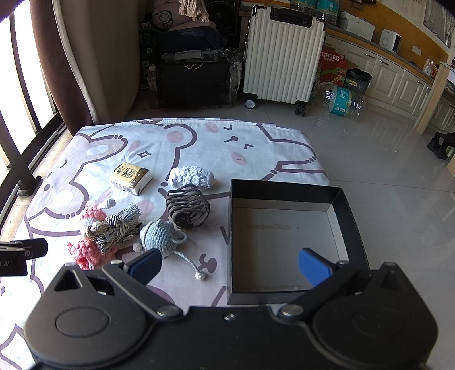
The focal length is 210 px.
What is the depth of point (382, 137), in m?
1.014
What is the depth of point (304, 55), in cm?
77.3
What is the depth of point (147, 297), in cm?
5.9
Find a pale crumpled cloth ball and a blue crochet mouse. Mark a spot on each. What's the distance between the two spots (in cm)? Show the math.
Pale crumpled cloth ball: pixel (192, 176), depth ≈ 36.5 cm
Blue crochet mouse: pixel (158, 235), depth ≈ 27.7 cm
Difference in the image plane ≈ 9.4 cm
Depth difference = 36.5 - 27.7 = 8.8 cm
Straight-line distance = √(difference in the image plane² + depth difference²) = √(9.4² + 8.8²) = 12.9 cm
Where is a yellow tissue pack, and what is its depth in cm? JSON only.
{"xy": [131, 178], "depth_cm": 37.2}
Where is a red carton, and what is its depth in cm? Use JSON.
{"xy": [333, 67], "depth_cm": 103.8}
